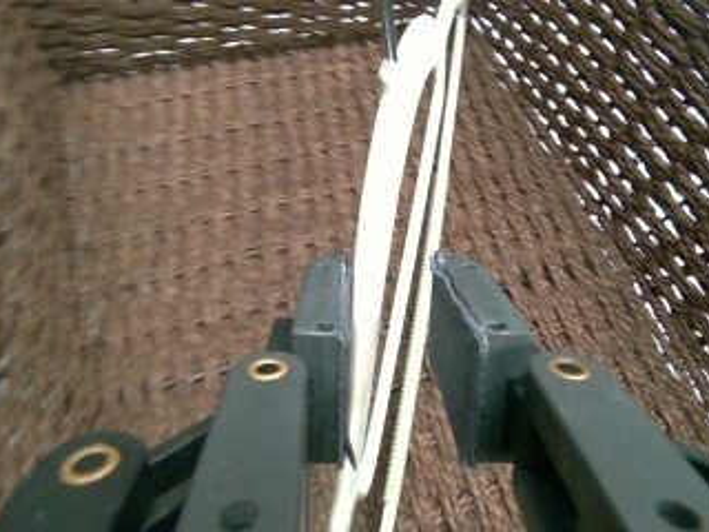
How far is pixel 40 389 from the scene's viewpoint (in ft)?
0.511

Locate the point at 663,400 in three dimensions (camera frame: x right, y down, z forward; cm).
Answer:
(13.5, 5.9, 21.3)

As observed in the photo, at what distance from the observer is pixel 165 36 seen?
259 mm

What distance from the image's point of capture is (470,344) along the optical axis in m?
0.078

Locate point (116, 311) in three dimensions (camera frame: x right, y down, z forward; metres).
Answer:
(-0.104, 0.020, 0.207)

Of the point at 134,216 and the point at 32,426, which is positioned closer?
the point at 32,426

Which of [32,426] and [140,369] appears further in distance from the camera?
[140,369]

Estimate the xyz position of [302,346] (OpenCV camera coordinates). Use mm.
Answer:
(-9, 13, 80)

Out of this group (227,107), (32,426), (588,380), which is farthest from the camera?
(227,107)

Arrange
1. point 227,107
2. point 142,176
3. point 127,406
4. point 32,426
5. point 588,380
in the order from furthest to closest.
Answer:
point 227,107 > point 142,176 > point 127,406 > point 32,426 > point 588,380

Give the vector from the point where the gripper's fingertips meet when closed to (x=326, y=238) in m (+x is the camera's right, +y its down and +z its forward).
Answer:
(-0.020, -0.021, 0.120)

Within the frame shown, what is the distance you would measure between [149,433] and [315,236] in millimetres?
112

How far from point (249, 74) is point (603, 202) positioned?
205 mm

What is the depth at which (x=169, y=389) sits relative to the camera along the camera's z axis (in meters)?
0.195

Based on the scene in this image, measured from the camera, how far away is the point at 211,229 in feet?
0.752

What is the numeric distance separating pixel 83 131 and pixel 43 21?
0.054 meters

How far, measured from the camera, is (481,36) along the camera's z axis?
0.307 metres

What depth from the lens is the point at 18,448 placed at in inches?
5.32

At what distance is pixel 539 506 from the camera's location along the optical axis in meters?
0.068

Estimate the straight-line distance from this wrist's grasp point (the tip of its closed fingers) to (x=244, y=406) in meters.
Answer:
0.055

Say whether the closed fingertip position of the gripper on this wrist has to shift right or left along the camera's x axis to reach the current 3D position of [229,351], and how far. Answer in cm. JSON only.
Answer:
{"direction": "left", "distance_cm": 6.0}

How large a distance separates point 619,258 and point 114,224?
24.7cm

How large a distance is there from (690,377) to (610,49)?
15.2cm

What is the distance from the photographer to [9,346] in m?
0.144

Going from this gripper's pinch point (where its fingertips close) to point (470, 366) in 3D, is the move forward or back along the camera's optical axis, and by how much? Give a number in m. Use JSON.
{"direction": "back", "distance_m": 0.035}

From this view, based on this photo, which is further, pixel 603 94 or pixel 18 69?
pixel 603 94

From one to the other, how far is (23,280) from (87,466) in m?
0.135
